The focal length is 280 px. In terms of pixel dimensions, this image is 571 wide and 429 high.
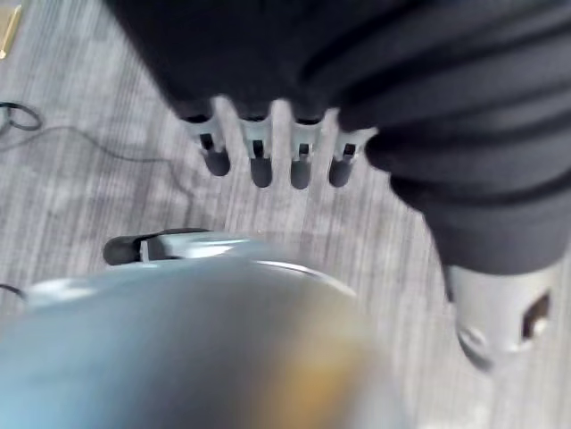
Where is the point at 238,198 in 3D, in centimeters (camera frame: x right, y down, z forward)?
(-11.9, -7.1, 62.5)

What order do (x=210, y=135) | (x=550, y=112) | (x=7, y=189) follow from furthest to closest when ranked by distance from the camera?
(x=7, y=189) > (x=210, y=135) > (x=550, y=112)

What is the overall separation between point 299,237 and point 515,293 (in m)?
0.544

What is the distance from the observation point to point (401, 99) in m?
0.055

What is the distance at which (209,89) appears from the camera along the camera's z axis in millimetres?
74

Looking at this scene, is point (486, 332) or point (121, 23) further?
point (486, 332)

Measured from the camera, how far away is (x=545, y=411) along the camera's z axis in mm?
650

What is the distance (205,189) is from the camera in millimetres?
622

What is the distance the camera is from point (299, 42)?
0.174 ft

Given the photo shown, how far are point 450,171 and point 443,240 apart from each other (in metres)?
0.024

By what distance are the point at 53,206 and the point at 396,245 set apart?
0.744 metres

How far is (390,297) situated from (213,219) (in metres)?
0.430

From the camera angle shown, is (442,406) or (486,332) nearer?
(486,332)

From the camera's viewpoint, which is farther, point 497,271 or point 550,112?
point 497,271

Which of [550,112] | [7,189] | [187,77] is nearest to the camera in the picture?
[550,112]

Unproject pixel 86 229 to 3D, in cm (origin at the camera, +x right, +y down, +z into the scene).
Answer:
(-43.1, -0.3, 59.0)

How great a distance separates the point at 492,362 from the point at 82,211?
0.716m

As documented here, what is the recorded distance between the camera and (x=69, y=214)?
588 millimetres

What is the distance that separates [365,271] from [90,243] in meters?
0.591

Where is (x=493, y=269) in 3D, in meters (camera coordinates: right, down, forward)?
(0.054, 0.010, 0.075)

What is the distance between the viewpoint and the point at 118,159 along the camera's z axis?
23.87 inches

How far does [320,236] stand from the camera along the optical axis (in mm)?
627

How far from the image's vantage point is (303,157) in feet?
0.549
